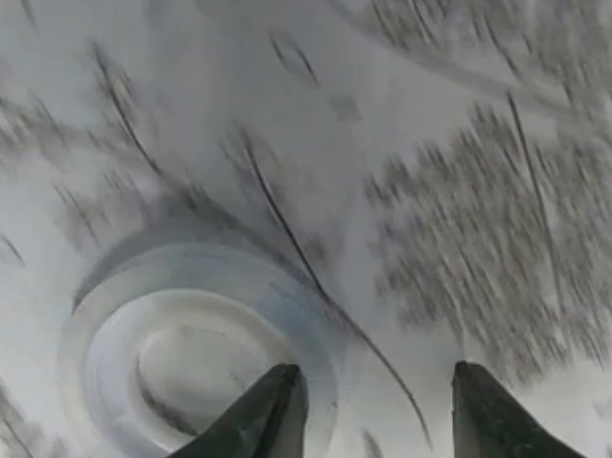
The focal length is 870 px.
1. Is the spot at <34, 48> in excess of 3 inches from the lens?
Yes.
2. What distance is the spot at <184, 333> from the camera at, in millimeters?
About 157 millimeters.
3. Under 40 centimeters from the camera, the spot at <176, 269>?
Yes.
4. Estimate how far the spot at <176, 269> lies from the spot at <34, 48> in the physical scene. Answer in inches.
Best guess: 1.7 inches.
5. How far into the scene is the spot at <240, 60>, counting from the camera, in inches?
Its depth is about 5.5 inches.
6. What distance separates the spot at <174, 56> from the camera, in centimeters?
Maybe 14.2 centimeters.
